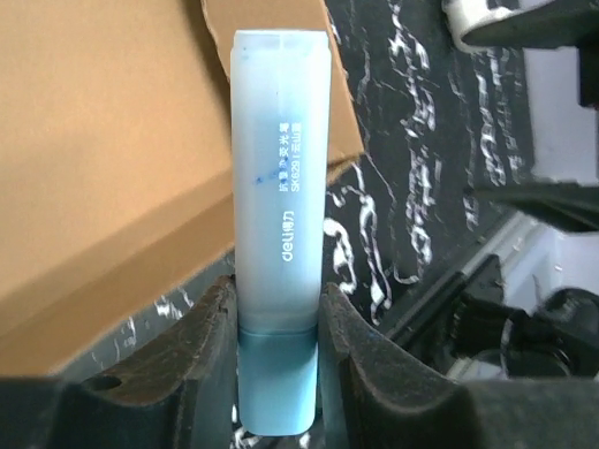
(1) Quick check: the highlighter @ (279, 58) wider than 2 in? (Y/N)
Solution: N
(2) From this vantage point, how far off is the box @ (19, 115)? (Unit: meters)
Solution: 0.226 m
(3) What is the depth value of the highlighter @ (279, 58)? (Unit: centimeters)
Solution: 10.8 cm
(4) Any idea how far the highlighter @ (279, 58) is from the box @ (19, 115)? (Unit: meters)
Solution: 0.169 m
